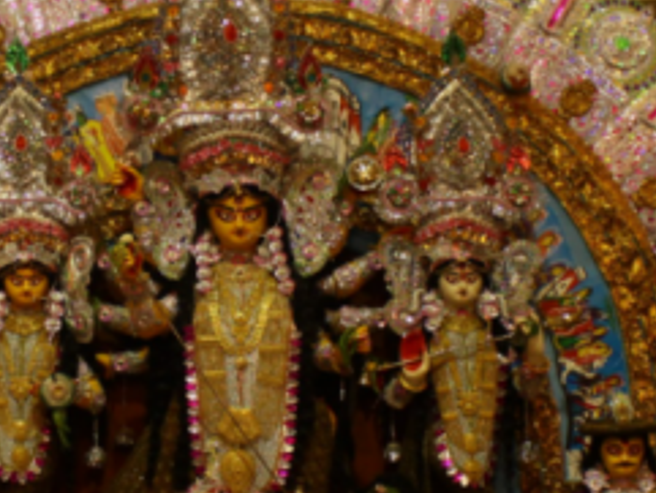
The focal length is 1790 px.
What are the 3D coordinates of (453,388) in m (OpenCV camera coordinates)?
(0.41, 0.46, 5.91)

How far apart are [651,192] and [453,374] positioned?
3.32 feet

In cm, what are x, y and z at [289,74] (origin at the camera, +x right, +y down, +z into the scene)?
(-13, -60, 622)

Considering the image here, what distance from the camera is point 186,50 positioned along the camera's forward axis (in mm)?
6102

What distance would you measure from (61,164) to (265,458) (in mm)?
1210

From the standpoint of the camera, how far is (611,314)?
6.24 metres

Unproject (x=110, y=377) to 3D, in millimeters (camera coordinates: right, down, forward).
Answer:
(-767, 460, 6251)

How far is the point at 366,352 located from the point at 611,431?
2.82ft

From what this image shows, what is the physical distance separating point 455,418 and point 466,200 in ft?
2.36

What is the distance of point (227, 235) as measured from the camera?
603cm

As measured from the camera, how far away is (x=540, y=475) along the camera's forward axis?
20.1 ft

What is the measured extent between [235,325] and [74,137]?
0.92 meters

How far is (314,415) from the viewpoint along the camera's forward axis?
617 centimetres

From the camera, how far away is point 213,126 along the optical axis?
5989mm

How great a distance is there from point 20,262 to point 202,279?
0.62 meters

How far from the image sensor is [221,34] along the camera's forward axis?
6.06 meters

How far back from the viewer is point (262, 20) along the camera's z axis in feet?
20.0

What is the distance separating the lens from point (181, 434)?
6.13 metres
